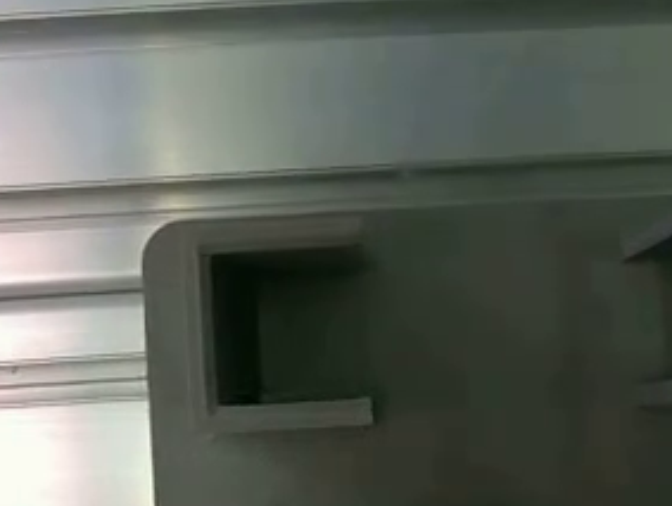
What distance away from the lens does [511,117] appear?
0.733 feet

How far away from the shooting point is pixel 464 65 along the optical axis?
8.87 inches

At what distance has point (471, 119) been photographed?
223mm

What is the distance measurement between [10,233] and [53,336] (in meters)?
0.03

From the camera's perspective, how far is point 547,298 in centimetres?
21.0

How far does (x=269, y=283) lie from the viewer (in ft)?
0.69

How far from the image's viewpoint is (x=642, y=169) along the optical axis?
0.22 meters

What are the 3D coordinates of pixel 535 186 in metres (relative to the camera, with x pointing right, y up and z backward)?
(0.046, 0.015, -0.222)

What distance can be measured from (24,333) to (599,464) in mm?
134

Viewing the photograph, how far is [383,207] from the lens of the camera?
0.22m

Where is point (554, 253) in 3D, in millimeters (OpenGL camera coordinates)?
(49, 0, -211)

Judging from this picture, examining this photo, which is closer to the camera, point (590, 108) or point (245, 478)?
point (245, 478)

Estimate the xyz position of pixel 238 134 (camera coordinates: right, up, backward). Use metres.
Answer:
(-0.022, 0.027, -0.222)

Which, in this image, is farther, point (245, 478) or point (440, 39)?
point (440, 39)

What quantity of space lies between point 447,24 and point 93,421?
123 millimetres

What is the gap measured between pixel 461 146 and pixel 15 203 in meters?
0.10

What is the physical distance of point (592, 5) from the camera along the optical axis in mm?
229

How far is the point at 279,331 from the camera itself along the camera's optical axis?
209 millimetres

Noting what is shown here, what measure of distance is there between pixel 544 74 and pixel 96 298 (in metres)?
0.12

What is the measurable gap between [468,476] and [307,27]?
0.11m
